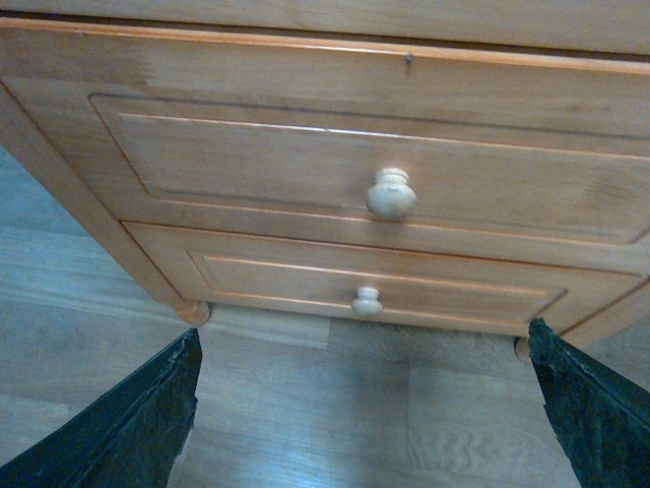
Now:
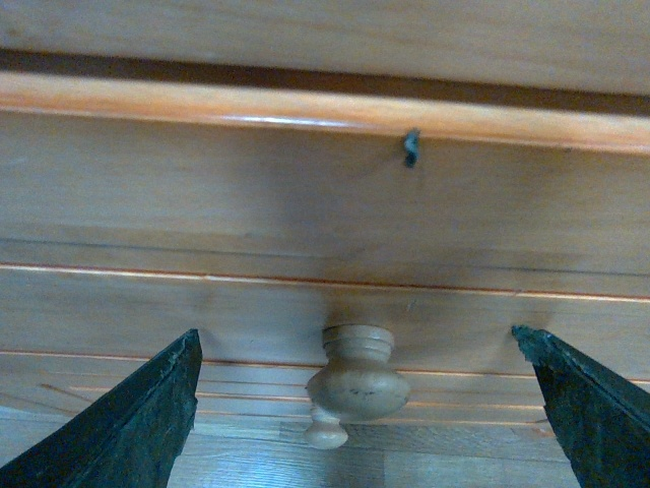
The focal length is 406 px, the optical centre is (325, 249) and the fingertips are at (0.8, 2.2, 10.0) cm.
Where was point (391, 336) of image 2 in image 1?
[408, 176]
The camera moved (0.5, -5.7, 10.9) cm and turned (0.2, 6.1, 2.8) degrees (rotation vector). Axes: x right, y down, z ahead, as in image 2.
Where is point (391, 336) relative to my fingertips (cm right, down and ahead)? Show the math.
Match in image 1: (408, 176)
Lens distortion: small
Without the rotation = (408, 176) rotated by (-0.2, -6.1, -2.8) degrees = (360, 176)
Disparity in y = 176 − 336 = -160 px
Pixels from centre = 176 − 249 = -73 px
Depth = (focal length × move down − pixels from centre × move ahead) ÷ disparity = (406 × (-5.7) − (-73) × 10.9) ÷ (-160) = (-2314.2 − (-795.7)) ÷ (-160) = -1518.5 ÷ (-160) = 9.5 cm
Right of the camera = (x − centre x) × depth ÷ focal length = (391 − 325) × 9.5 ÷ 406 = 1.5 cm
Down from the camera = (y − centre y) × depth ÷ focal length = (336 − 249) × 9.5 ÷ 406 = 2.0 cm
From the fingertips = (right, down, depth) − fingertips = (1.5, 2.0, 9.5) − (0.8, 2.2, 10.0) = (0.7, -0.2, -0.5) cm
Would closing now pinch that exact spot? yes
